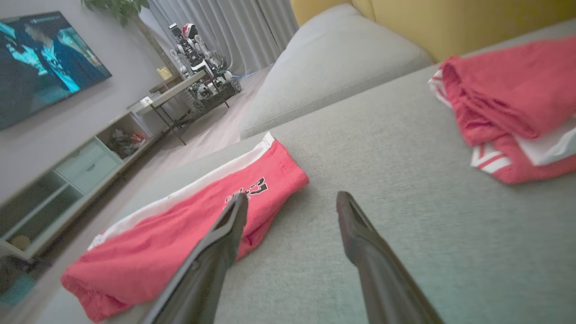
point (180, 175) distance to camera (cm):
48.7
the garment at (158, 242) depth estimate (cm):
25.4
3D dist the garment at (158, 242) to point (407, 121) (cm):
31.8
